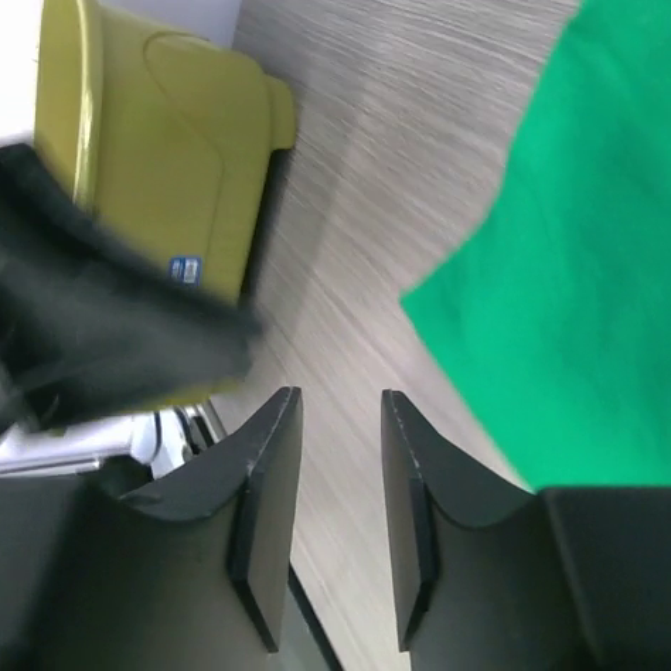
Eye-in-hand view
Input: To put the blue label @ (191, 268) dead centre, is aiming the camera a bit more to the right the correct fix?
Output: no
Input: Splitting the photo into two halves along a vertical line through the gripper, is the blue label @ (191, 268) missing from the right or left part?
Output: right
